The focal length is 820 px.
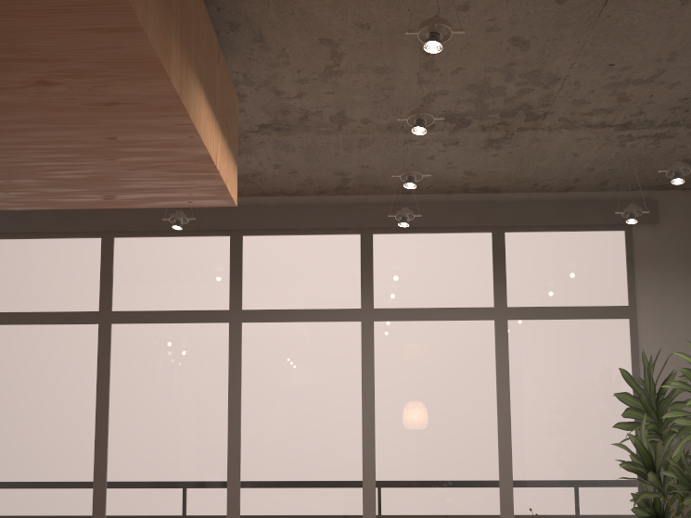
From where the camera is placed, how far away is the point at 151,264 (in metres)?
6.43

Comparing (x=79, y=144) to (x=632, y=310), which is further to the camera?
(x=632, y=310)

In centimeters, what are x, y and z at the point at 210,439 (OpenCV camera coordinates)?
(-103, 137, 610)

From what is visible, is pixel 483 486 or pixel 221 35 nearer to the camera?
pixel 221 35

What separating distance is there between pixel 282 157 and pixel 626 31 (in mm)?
2425

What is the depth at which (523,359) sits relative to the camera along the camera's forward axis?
6.18 m

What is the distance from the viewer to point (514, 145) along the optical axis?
5.53m

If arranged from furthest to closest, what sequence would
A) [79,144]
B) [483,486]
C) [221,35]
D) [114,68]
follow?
[483,486], [221,35], [79,144], [114,68]

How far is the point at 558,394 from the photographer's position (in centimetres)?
611

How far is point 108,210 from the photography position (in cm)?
649

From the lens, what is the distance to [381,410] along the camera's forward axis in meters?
6.12

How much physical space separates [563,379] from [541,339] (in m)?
0.34

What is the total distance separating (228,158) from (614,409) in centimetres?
371

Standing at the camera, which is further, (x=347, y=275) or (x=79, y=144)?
(x=347, y=275)

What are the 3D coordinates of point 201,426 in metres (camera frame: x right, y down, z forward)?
(-1.10, 1.27, 6.12)

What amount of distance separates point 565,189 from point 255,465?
3182 mm

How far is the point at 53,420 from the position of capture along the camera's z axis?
616 cm

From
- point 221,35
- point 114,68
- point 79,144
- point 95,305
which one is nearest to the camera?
point 114,68

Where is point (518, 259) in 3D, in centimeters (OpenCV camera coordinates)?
(134, 1, 637)

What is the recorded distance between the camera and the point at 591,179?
20.3ft

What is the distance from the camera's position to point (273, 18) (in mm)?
3950

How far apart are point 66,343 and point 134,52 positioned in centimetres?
420

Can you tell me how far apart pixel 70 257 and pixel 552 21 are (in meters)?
4.13
